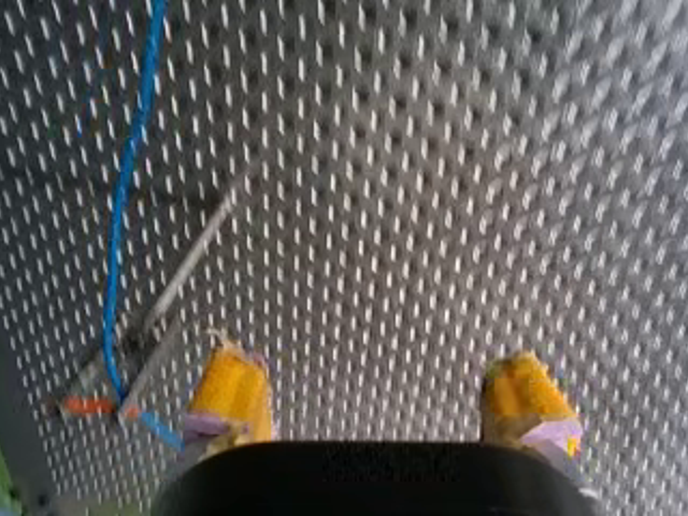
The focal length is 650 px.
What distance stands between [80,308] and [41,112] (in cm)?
14.9

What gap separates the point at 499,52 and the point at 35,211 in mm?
306

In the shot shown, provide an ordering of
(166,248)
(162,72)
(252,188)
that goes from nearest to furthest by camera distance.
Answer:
(162,72) < (252,188) < (166,248)

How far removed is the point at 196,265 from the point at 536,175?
0.22m

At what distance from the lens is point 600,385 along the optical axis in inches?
16.67

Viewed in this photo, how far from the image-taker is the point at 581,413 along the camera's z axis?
44.1 cm

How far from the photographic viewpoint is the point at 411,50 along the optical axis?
0.32 meters

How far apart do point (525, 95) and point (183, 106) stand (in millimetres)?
186

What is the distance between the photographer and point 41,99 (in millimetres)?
382

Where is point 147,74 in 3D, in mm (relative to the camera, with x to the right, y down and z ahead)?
(-103, -97, 349)

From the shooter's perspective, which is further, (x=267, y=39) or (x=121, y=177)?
(x=121, y=177)

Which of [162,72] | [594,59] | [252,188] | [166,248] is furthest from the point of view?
[166,248]

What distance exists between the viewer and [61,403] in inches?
21.27

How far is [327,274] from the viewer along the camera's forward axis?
41.5 cm

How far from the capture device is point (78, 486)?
60.7 centimetres

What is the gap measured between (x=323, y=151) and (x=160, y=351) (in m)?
0.21

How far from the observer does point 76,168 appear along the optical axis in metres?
0.41

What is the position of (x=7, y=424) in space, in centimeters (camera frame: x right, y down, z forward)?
(-29.1, 14.5, 57.1)

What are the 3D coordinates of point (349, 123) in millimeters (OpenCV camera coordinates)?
(3, -73, 353)

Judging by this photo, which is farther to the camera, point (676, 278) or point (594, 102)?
point (676, 278)

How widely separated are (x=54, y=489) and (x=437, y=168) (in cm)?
49.2

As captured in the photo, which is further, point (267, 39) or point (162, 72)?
point (162, 72)

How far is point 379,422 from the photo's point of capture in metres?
0.48
